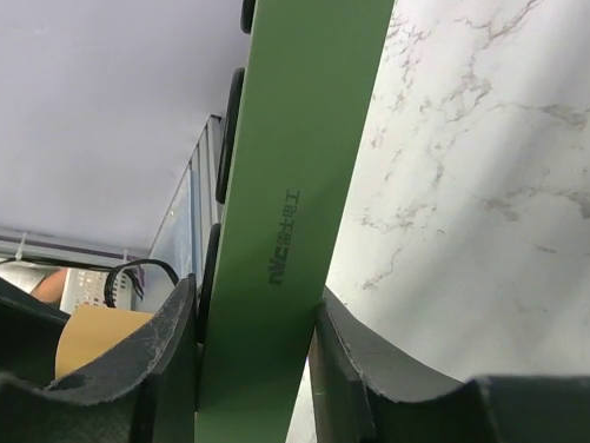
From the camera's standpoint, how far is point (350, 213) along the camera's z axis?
0.238m

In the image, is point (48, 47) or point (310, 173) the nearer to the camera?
point (310, 173)

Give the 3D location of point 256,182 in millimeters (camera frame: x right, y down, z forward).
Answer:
(-9, -9, 107)

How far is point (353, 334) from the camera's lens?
0.098 meters

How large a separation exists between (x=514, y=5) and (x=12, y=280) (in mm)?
677

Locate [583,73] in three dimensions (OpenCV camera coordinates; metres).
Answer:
(0.086, -0.044, 0.142)

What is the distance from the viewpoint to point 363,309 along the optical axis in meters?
0.214

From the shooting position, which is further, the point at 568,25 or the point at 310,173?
the point at 568,25

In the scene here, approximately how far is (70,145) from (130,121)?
3.21 inches

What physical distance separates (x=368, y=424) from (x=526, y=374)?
94 millimetres

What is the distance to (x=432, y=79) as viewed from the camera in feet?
0.660

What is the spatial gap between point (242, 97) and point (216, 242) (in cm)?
4.0

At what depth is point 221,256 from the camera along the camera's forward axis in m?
0.112

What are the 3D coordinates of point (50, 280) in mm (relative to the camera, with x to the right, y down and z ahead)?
(-366, 89, 662)

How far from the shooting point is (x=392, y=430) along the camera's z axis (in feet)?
0.179

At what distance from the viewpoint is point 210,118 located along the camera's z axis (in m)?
0.525

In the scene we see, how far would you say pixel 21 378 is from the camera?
171mm

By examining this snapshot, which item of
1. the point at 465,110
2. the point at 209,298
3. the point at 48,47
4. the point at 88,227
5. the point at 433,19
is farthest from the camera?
the point at 88,227

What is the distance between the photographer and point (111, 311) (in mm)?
156

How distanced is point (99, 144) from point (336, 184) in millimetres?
494

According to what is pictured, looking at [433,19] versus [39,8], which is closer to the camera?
[433,19]

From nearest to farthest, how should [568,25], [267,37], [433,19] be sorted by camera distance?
[267,37] < [568,25] < [433,19]
